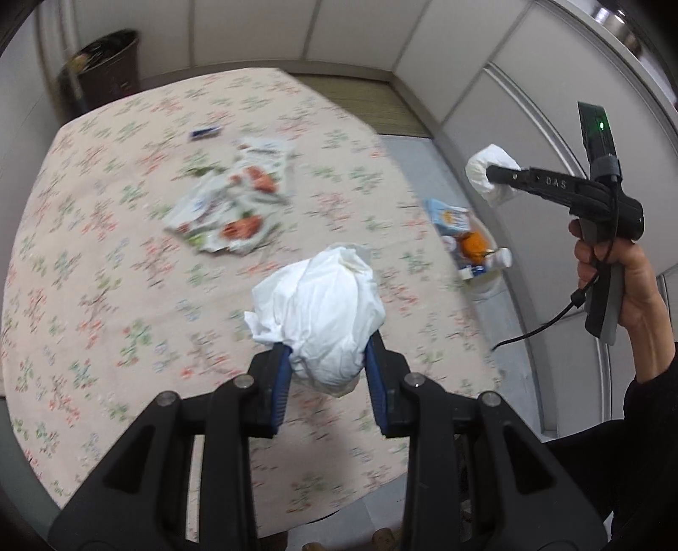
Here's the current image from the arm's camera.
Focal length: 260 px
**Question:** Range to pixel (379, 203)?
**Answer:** 31.2 centimetres

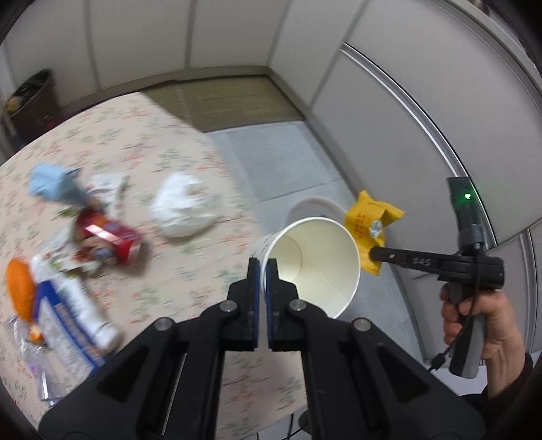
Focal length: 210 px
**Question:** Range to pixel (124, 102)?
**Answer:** 33.1 centimetres

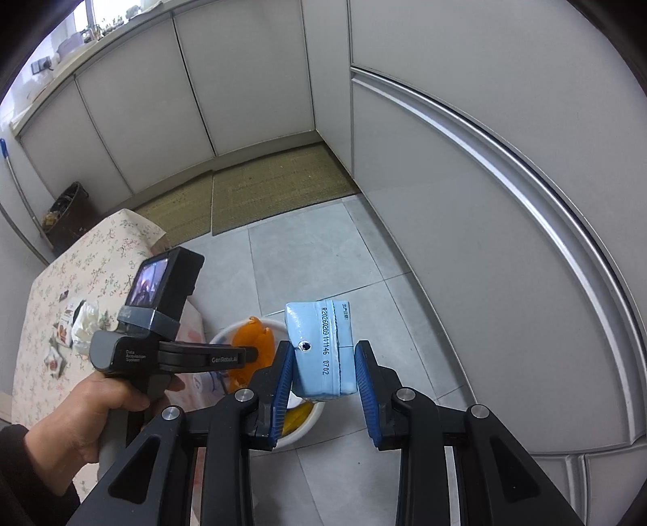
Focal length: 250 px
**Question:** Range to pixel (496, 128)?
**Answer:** 16.5 centimetres

